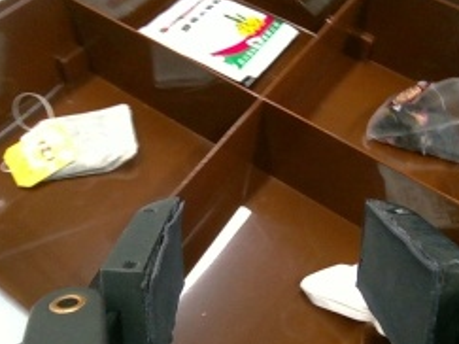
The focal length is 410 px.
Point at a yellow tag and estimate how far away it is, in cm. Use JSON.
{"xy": [36, 157], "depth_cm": 20.6}
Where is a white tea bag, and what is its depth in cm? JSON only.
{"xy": [342, 292], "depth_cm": 17.8}
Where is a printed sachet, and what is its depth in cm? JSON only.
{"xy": [229, 33], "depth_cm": 26.7}
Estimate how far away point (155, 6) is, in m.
0.273
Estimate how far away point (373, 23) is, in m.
0.256
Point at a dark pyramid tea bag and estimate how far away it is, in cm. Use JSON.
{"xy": [420, 123], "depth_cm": 22.4}
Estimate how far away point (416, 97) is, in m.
0.217
